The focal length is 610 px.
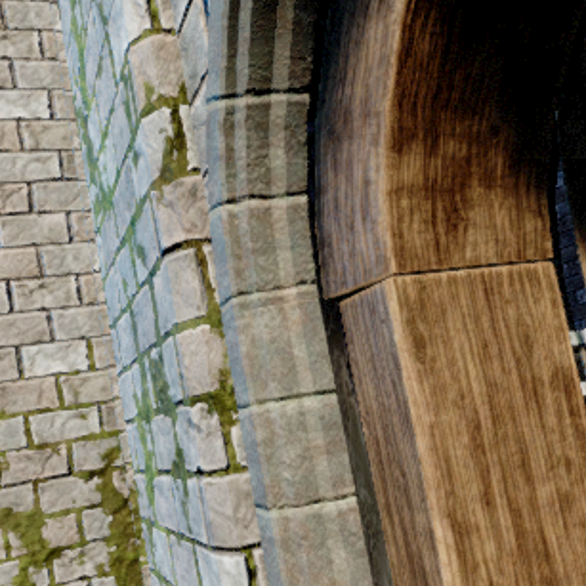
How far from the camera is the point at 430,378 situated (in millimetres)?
1042

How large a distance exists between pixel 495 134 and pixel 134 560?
2.92m

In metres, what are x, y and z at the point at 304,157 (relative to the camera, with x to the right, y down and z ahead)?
(0.01, -0.22, 1.12)

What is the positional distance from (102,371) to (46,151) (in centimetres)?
134

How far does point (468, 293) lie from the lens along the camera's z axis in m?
1.12

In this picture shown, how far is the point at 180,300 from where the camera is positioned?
1503 mm

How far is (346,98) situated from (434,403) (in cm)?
53

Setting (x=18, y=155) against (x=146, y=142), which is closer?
(x=146, y=142)

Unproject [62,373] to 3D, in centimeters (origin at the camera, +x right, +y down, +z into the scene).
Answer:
(-131, 45, 326)

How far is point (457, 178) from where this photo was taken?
1.13m

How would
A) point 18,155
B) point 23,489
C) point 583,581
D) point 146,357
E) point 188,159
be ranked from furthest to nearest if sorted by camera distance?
1. point 18,155
2. point 23,489
3. point 146,357
4. point 188,159
5. point 583,581

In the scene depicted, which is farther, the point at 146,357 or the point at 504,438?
the point at 146,357

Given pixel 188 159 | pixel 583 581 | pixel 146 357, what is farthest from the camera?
pixel 146 357

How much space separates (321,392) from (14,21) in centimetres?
361

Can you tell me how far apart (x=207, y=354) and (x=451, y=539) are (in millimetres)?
704

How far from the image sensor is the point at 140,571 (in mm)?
3150

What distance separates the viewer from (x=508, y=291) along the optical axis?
1.16 metres

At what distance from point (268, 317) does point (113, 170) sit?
43.9 inches

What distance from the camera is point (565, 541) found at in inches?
42.4

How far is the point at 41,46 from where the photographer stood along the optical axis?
373 centimetres

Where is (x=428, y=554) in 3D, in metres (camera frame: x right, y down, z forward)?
(0.22, 0.43, 1.00)

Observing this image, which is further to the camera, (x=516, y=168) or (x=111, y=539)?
(x=111, y=539)

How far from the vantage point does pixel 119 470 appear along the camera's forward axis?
10.7ft
